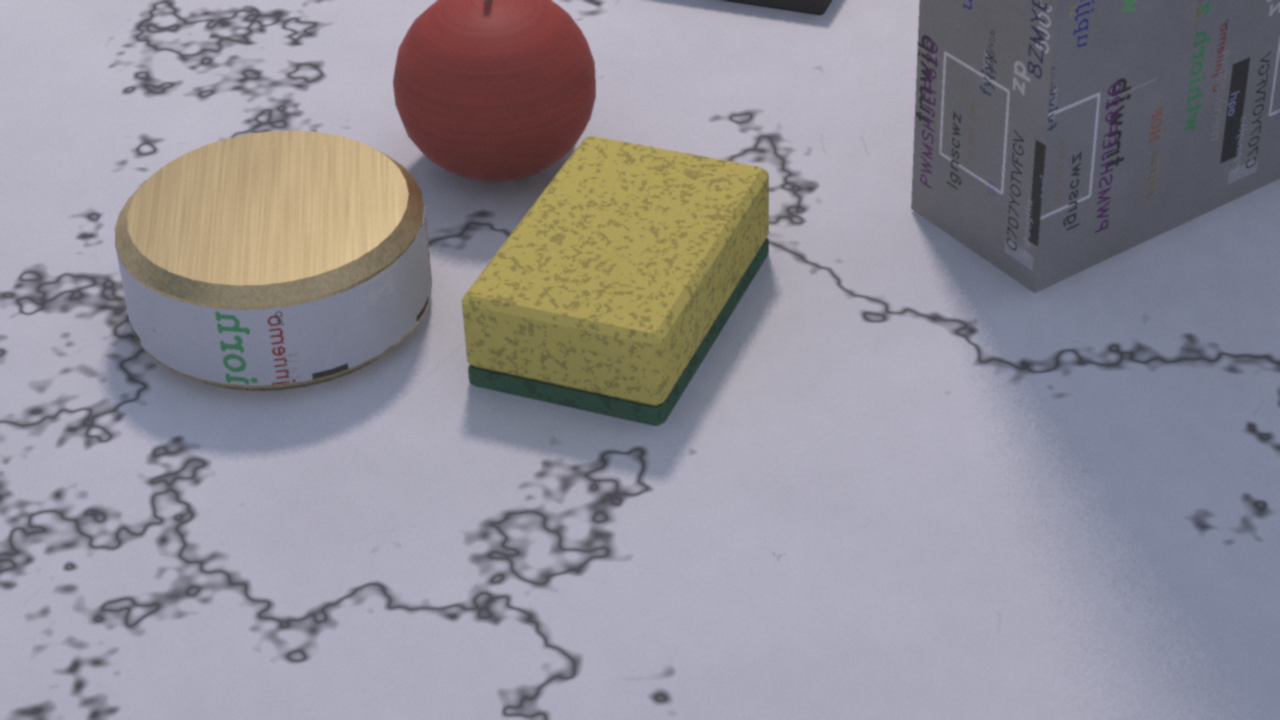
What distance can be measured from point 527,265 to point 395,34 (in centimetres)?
18.9

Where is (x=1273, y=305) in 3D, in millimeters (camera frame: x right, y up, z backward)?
(176, 15, -692)

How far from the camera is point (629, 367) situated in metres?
0.648

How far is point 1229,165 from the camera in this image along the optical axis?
0.723 meters

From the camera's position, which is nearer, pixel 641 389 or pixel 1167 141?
pixel 641 389

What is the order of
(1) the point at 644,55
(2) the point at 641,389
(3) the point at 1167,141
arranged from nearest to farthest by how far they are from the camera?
1. (2) the point at 641,389
2. (3) the point at 1167,141
3. (1) the point at 644,55

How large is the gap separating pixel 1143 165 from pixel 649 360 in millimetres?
159

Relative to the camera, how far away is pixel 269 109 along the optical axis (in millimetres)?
793

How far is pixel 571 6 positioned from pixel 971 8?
202mm

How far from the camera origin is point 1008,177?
0.689m

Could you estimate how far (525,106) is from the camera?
2.363 feet

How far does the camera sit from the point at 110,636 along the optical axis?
60.0 cm

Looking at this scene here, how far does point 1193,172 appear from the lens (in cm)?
71.5

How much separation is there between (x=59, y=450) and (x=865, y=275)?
8.99 inches

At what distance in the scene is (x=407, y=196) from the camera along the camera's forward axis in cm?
68.6

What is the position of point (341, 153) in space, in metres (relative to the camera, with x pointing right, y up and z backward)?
(-0.084, 0.058, -0.705)
